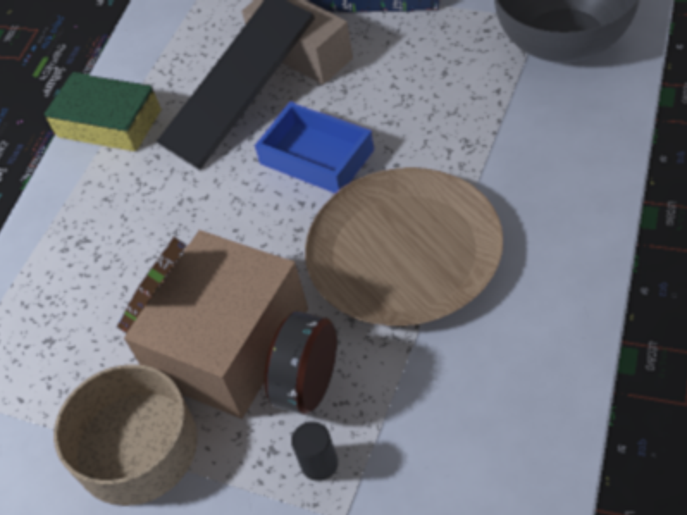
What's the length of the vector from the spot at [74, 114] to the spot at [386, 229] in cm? 37
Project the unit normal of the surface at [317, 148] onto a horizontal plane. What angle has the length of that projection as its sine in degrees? 0
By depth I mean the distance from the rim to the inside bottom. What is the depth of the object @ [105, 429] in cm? 5
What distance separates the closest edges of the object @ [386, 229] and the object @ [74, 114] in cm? 24
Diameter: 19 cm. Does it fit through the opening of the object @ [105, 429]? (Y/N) N.
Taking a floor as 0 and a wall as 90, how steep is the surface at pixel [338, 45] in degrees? 90
